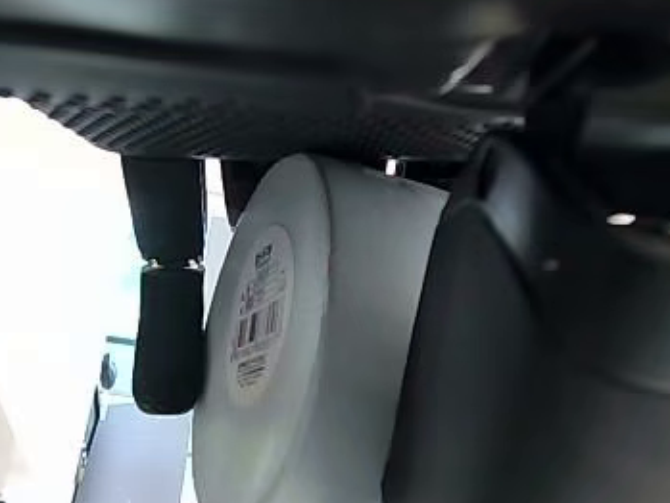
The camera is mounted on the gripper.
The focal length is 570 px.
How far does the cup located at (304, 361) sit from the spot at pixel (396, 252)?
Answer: 2.0 cm
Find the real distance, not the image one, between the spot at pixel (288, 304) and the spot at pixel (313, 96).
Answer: 3.5 cm
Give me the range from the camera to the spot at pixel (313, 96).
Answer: 6.0 cm
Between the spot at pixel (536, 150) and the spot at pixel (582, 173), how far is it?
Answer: 0.5 cm
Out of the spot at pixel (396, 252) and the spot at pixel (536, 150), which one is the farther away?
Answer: The spot at pixel (396, 252)
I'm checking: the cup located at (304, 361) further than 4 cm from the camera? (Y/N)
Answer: Y
